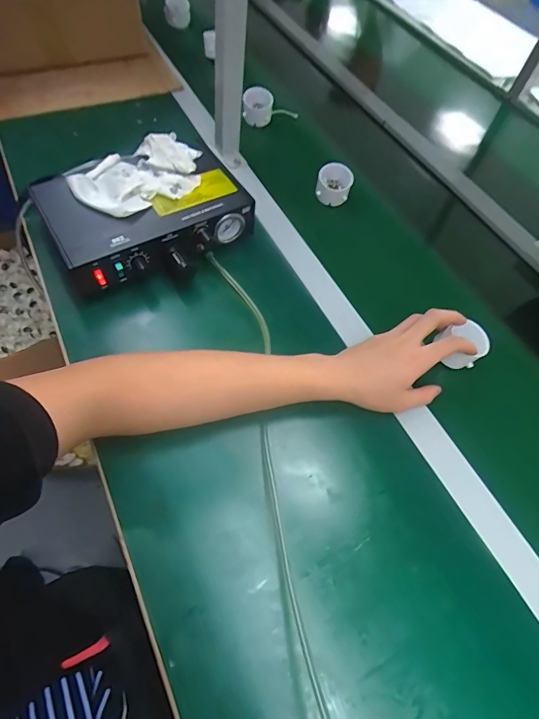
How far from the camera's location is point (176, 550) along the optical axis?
0.37m

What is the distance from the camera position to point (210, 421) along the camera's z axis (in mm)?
409

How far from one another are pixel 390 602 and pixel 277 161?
83.0 centimetres

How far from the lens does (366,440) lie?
1.374 ft

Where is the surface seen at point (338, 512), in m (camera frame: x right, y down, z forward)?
(0.067, 0.148, 0.391)

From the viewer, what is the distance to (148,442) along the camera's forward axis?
400 millimetres

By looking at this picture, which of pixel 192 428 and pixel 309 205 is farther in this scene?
pixel 309 205

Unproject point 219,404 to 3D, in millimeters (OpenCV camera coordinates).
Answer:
(-49, 44, 396)

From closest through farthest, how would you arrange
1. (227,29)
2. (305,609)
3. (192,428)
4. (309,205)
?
(305,609), (192,428), (227,29), (309,205)

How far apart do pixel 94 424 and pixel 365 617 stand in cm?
29.2

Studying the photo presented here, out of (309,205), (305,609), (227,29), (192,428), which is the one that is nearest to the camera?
(305,609)

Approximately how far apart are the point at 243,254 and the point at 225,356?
0.21 meters

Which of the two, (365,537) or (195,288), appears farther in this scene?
(195,288)

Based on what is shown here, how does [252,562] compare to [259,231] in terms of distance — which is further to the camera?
[259,231]

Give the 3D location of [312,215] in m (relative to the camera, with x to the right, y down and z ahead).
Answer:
(0.109, -0.366, 1.025)

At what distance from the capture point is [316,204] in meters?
1.01

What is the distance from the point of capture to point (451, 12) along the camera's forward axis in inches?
49.58

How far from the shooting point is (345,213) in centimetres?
104.4

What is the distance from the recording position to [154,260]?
0.49m

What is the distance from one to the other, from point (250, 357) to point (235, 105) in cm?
43.0

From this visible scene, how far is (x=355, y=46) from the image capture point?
1759mm

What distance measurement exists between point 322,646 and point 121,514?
0.21m

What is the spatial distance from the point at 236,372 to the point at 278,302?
0.849ft
